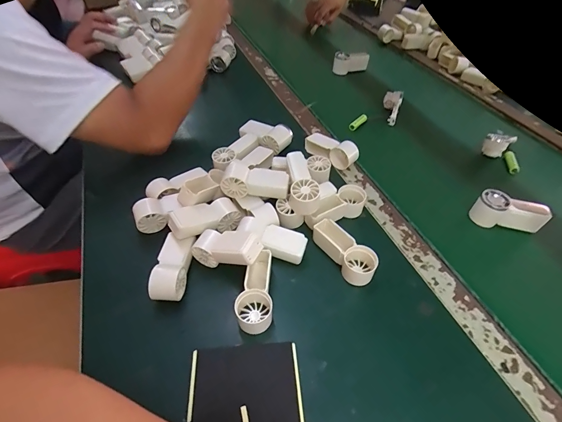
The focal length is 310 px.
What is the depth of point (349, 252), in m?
0.38
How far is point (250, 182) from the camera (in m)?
0.44
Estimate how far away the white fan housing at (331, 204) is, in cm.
45.3
